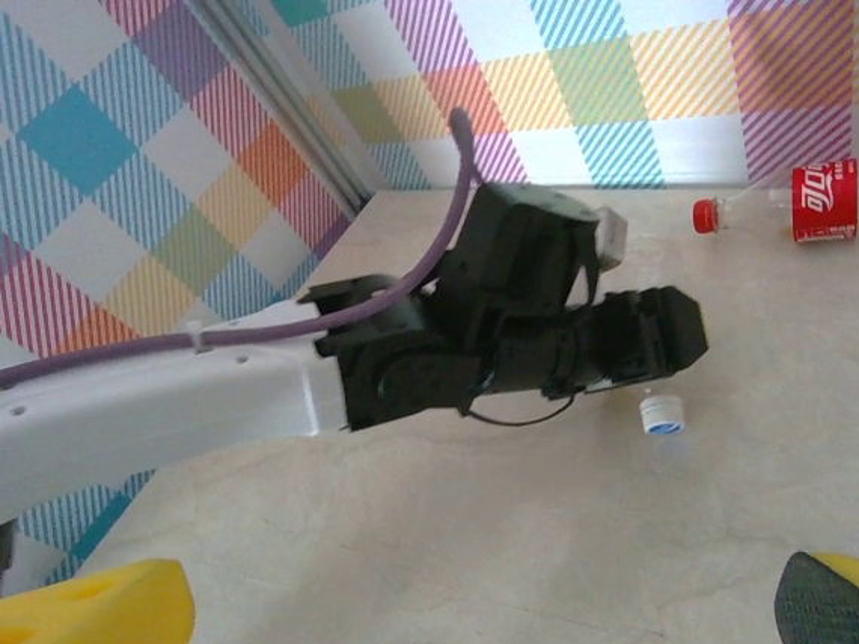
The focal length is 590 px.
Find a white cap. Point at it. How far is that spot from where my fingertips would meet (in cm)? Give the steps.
Where the fingertips would meet: pixel (484, 587), depth ≈ 9.3 cm
White cap: pixel (660, 410), depth ≈ 44.6 cm
Ahead = object depth - fingertip depth = 44.6 - 9.3 = 35.3 cm
Right of the fingertips ≈ 13.8 cm
Down from the fingertips ≈ 0.0 cm
Distance = √(ahead² + right² + down²) = √(35.3² + 13.8² + 0.0²) = 37.9 cm
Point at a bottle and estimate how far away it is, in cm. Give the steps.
Position in the image: (841, 199)
Edges: (826, 163), (832, 239)
Apparent size = √((832 - 826)² + (239 - 163)²) = 76 px
Physical size ≈ 5.9 cm
Distance = focal length · physical size / apparent size = 590 · 5.9 / 76 = 45.8 cm
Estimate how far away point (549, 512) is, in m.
0.466
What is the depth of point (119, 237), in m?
0.715
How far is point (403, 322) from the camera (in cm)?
30.6
